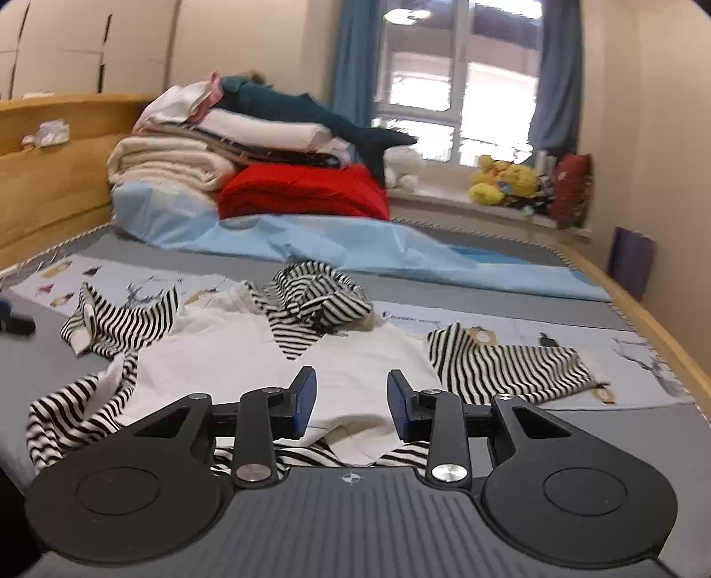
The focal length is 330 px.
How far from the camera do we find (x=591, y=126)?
3.926ft

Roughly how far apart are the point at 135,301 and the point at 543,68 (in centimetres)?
234.1

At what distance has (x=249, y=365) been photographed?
508 mm

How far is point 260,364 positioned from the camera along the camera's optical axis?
20.35 inches

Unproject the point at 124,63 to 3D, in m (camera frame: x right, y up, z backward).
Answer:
(-1.111, 1.137, -0.996)

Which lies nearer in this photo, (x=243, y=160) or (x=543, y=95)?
(x=243, y=160)

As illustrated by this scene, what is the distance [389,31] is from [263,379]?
7.712 ft

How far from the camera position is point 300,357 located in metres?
0.534

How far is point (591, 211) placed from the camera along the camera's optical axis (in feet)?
4.100

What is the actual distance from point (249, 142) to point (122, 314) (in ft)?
2.468

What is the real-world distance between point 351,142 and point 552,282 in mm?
825

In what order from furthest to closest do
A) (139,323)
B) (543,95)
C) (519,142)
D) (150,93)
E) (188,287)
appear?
(519,142)
(543,95)
(150,93)
(188,287)
(139,323)

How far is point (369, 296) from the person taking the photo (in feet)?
2.567

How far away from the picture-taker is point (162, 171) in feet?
3.243

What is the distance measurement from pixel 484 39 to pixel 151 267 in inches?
91.80

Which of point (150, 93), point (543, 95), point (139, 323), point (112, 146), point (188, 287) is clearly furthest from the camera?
point (543, 95)

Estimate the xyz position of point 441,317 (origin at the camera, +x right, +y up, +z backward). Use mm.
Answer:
(190, -40, -713)

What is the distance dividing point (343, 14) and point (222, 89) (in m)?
1.138

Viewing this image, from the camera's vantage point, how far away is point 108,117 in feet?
3.132

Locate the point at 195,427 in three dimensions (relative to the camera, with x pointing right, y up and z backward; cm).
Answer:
(-3.9, -3.1, -7.0)

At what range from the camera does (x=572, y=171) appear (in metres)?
1.197

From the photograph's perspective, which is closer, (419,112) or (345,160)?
(345,160)

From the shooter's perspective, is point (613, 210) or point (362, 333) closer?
point (362, 333)
